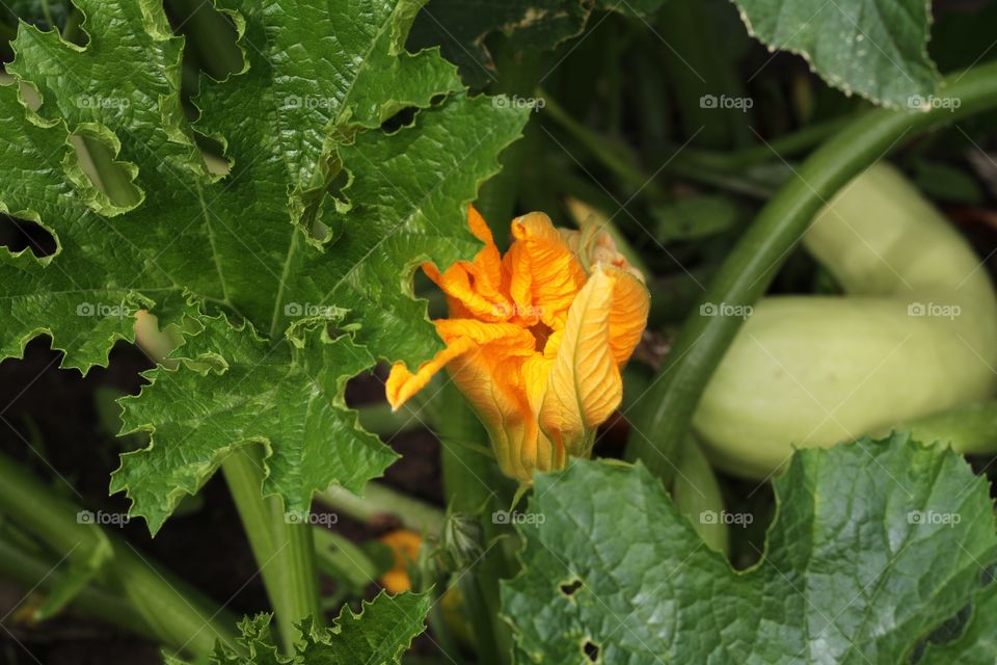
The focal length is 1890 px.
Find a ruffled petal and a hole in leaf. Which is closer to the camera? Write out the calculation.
Ruffled petal: pixel (584, 368), depth ≈ 67.5 cm
Hole in leaf: pixel (106, 171), depth ≈ 75.8 cm
Depths: 67.5 < 75.8
Closer to the camera: ruffled petal
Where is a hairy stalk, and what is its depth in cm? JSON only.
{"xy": [275, 546], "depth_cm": 78.0}
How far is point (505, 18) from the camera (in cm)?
82.5
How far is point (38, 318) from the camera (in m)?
0.688
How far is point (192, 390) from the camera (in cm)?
68.3
